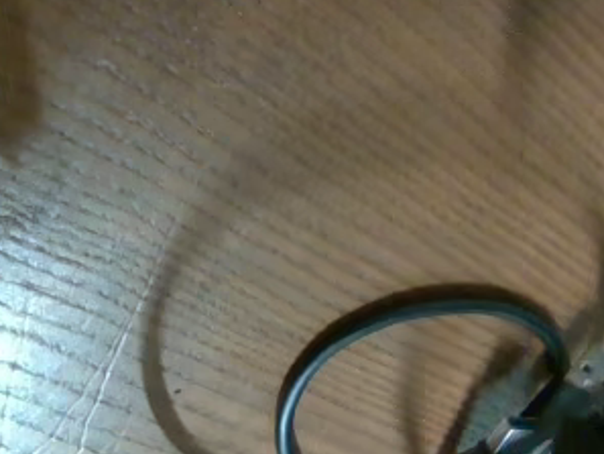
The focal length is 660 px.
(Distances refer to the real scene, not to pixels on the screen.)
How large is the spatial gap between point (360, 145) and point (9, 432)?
0.103 meters

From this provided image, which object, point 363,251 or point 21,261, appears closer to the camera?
point 21,261

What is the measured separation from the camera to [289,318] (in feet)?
0.513

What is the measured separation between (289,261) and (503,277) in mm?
58

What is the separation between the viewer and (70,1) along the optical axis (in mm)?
109

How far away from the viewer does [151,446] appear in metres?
0.163

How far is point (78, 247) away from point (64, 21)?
4.5 centimetres

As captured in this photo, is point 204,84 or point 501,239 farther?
point 501,239

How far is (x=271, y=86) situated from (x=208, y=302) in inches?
1.98

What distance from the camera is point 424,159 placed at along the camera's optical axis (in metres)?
0.145

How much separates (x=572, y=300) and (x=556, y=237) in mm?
23

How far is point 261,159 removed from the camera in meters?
0.134

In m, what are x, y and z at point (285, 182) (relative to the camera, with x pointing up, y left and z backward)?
(0.009, 0.004, -0.138)

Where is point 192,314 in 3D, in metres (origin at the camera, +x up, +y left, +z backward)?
(-0.019, 0.025, -0.147)

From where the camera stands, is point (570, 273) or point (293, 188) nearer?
point (293, 188)

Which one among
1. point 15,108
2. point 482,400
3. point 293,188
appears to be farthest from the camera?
point 482,400

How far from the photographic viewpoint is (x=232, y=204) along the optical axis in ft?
0.449

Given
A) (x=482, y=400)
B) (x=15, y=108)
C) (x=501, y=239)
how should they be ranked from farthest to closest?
(x=482, y=400), (x=501, y=239), (x=15, y=108)

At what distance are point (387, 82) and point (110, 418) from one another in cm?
10.0

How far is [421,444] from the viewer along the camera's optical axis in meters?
0.193

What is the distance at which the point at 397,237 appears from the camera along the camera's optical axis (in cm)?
15.3

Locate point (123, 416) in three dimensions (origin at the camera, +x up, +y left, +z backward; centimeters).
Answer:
(-4.5, 4.3, -15.6)

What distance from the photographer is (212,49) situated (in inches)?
4.73
